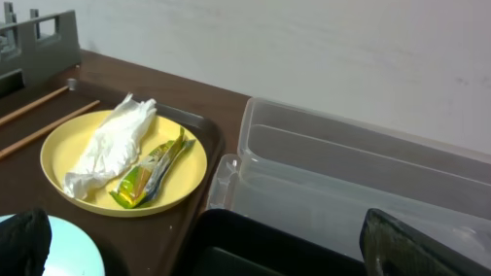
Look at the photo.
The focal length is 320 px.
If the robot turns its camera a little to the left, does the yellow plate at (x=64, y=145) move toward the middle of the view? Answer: Yes.
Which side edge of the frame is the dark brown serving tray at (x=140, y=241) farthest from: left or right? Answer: Right.
